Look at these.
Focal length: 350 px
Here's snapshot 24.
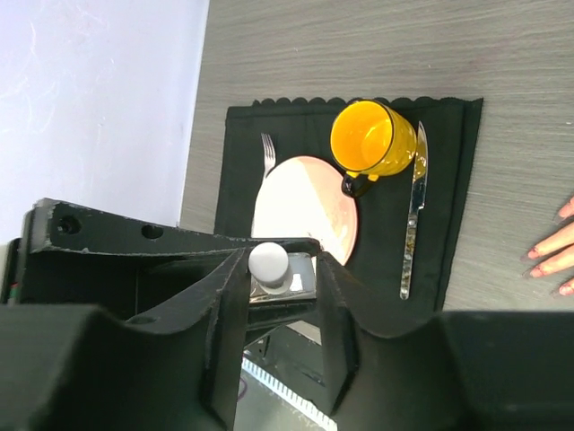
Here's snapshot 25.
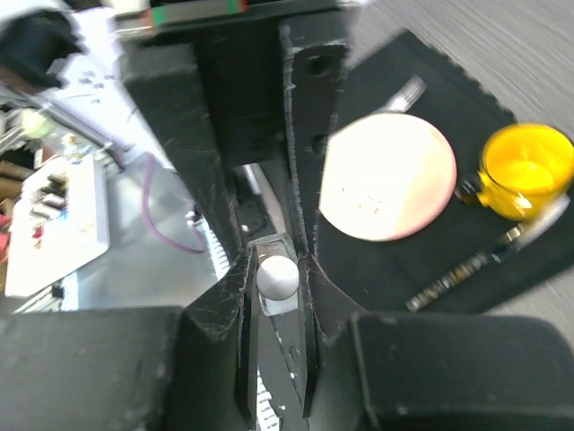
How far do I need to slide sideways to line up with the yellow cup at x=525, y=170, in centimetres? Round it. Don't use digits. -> Right thirty centimetres
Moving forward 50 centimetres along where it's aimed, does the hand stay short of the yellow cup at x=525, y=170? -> No
